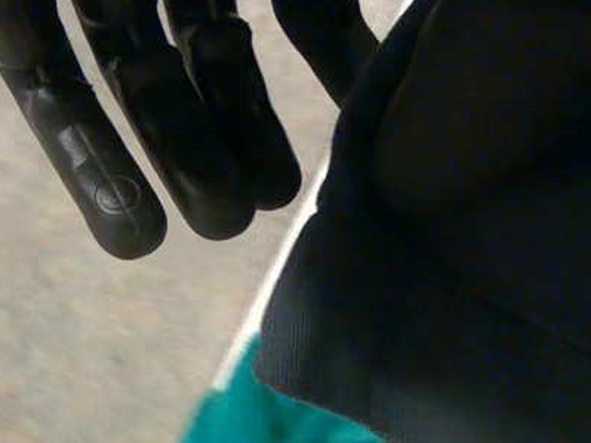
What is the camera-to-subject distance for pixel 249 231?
2.002 feet

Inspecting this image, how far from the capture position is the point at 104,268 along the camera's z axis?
0.555m

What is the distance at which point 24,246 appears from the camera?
20.81 inches

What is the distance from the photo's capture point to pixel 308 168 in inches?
25.13

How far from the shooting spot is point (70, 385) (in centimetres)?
53.9

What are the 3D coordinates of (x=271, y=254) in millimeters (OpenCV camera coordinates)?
(-25, 35, 618)

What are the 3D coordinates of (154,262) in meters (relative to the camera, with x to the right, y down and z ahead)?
(-0.140, 0.042, 0.572)

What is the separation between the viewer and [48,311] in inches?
21.02

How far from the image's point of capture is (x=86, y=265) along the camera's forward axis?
548mm

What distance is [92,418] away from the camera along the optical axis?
0.545 metres

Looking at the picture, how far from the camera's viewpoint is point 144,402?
56.3 centimetres

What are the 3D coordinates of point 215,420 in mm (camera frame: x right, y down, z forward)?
(-46, 115, 330)
